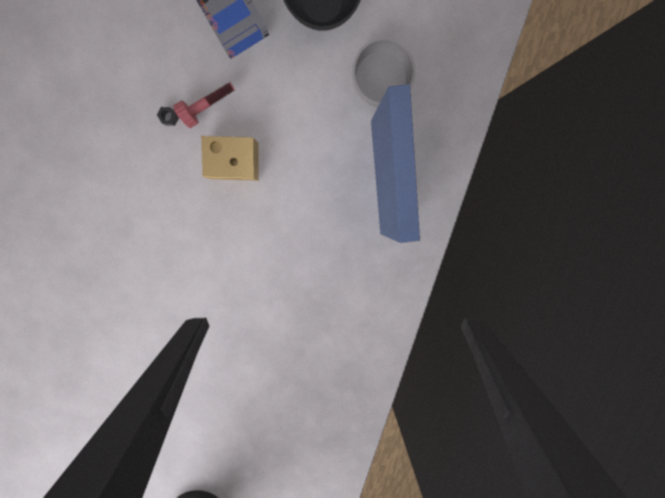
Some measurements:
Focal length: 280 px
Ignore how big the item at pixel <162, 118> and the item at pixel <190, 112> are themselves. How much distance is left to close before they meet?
0.7 centimetres.

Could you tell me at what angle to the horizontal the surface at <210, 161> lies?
0°.

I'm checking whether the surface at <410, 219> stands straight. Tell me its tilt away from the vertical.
90°.

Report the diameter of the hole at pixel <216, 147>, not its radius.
1.4 centimetres.

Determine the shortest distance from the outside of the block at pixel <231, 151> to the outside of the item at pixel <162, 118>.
4.4 centimetres.

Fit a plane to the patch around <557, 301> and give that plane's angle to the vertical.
0°.

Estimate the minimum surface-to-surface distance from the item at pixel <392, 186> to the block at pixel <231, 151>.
14.4 centimetres.

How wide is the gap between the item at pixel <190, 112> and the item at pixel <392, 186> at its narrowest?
16.7 centimetres.

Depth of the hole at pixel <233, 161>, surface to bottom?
1.6 centimetres.

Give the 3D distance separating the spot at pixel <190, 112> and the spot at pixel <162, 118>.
4.0 centimetres.

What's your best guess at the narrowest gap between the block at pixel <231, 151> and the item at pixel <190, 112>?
1.9 centimetres.

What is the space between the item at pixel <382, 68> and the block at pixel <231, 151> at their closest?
13.3 centimetres.

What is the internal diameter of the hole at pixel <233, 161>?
1.0 centimetres.

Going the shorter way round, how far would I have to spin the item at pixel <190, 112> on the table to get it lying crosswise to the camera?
30°.

